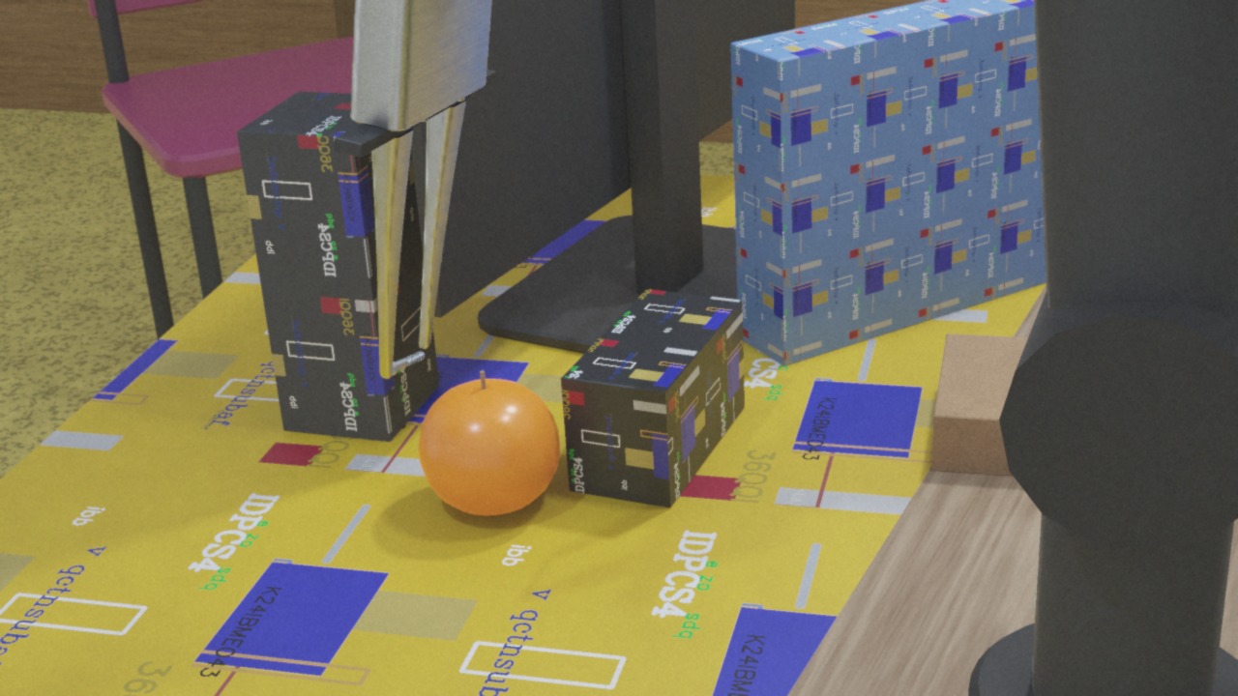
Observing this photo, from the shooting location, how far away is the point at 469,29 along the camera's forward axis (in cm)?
72.3

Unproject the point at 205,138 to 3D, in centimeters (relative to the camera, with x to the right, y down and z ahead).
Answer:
(-51.6, -26.1, 212.8)

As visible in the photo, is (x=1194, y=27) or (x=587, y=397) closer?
(x=1194, y=27)

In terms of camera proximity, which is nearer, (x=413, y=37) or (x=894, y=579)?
(x=413, y=37)

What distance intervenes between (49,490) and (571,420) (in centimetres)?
31.5

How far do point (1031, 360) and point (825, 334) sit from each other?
48.9 cm

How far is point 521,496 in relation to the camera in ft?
3.017

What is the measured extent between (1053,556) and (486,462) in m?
0.334

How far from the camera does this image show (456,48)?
0.716m

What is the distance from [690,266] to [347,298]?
29.3 cm

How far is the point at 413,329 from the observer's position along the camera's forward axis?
1047 millimetres

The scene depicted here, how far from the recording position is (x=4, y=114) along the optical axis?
388.2 cm

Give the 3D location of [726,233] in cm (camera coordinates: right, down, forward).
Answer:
(8.1, -8.6, 127.9)

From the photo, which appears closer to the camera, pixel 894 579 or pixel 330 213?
pixel 894 579

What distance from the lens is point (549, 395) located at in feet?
3.523

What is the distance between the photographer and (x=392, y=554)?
0.914 metres

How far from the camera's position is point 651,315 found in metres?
1.000
